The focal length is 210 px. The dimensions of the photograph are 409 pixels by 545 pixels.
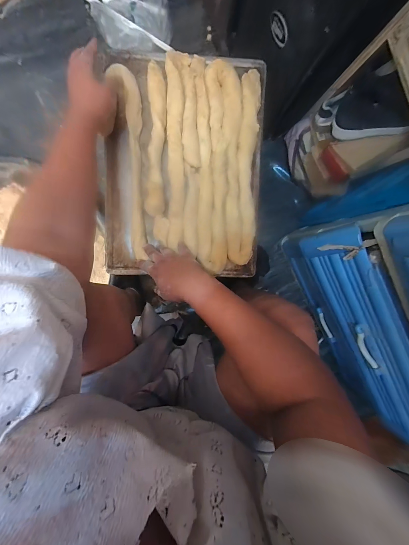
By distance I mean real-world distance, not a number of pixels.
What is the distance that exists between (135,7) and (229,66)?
521mm

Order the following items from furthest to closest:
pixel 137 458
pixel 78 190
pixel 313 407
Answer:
pixel 78 190 → pixel 313 407 → pixel 137 458

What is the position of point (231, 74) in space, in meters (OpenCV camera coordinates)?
(0.053, -0.382, 0.412)

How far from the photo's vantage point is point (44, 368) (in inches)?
5.29

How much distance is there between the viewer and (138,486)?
0.158 metres

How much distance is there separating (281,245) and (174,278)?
0.578 m

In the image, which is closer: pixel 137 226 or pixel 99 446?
pixel 99 446

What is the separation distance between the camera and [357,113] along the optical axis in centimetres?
47.9

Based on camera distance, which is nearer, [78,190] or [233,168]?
[78,190]

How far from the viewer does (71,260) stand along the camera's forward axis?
0.842 ft

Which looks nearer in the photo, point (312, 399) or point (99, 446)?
point (99, 446)

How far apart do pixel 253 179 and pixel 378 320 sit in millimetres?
400

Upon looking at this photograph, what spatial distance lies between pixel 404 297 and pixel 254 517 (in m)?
0.393

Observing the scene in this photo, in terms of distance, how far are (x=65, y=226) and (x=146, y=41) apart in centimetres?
72.2

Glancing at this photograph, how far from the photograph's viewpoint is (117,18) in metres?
0.634

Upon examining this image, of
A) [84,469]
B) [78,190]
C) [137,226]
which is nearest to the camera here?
[84,469]

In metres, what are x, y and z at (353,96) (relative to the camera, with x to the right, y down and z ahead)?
(0.320, -0.378, 0.459)

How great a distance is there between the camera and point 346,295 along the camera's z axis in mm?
500

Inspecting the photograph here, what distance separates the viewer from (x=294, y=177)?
2.414ft

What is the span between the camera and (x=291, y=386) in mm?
241

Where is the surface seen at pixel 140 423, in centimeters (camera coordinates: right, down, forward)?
(-7.9, 18.4, 26.1)

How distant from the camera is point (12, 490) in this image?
11.2cm

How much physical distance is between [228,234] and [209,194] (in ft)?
0.292
